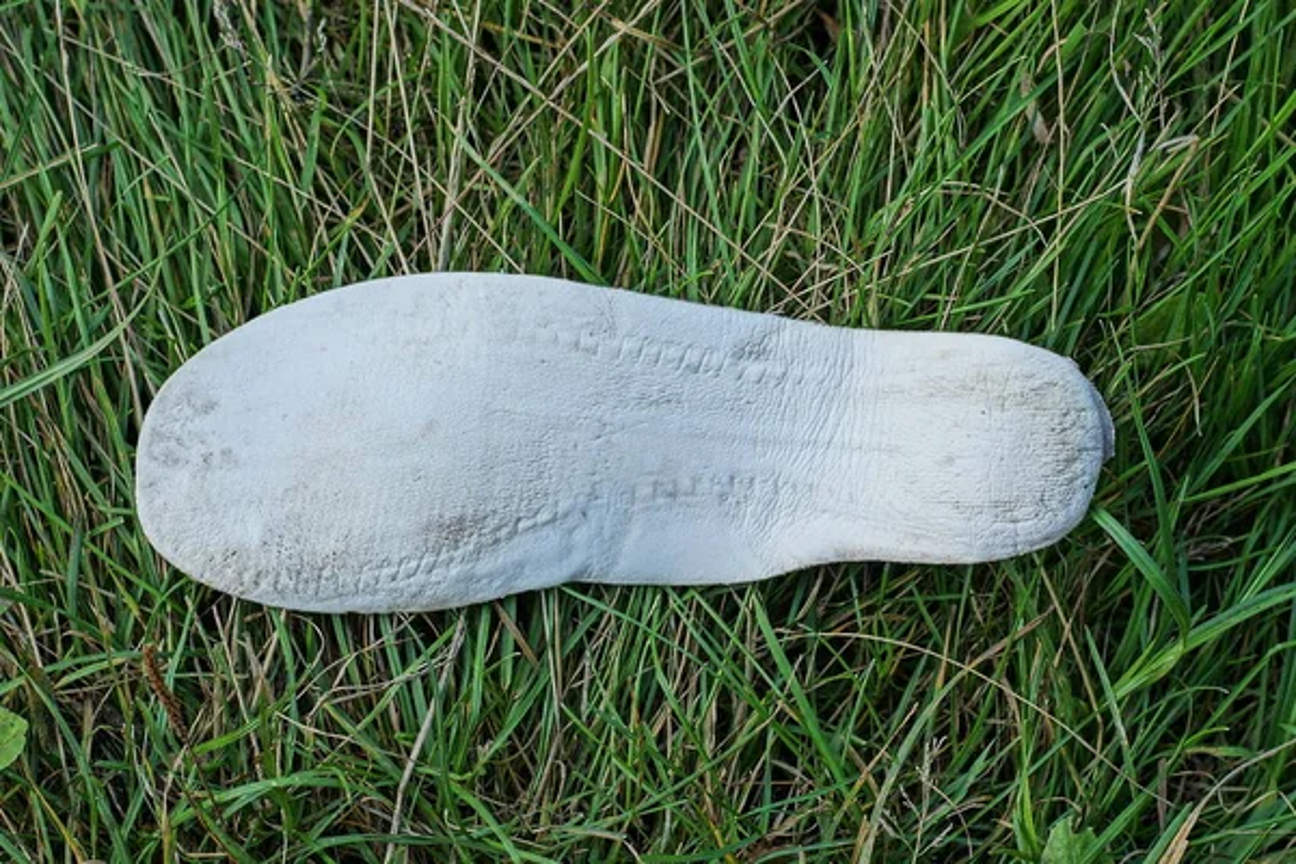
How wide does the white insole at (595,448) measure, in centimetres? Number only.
8
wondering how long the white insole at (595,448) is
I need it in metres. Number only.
0.27
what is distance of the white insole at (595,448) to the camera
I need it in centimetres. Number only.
53
